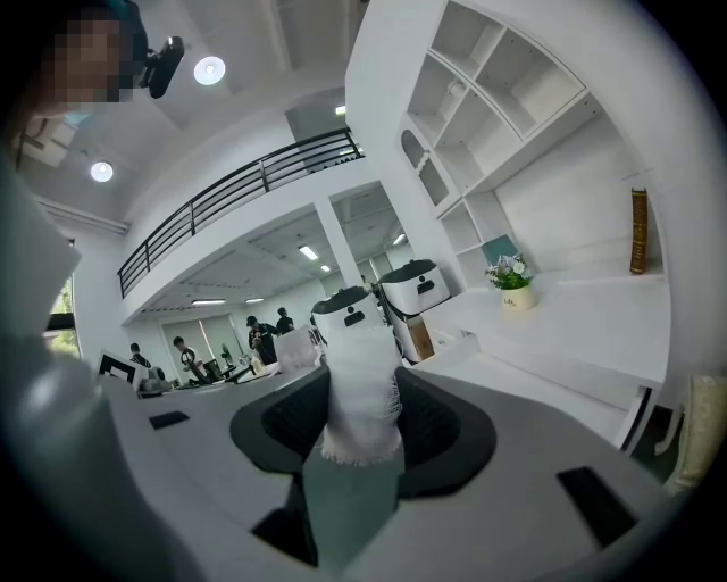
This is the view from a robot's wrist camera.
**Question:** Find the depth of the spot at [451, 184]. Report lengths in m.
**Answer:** approximately 0.747m

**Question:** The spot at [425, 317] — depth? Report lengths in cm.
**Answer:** approximately 94.3cm

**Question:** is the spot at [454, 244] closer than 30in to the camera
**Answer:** no

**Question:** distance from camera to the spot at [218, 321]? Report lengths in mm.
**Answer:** approximately 4798mm

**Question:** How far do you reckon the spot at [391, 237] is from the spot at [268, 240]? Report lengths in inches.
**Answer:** approximately 119.1in

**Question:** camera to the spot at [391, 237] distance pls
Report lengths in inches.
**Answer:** approximately 178.3in

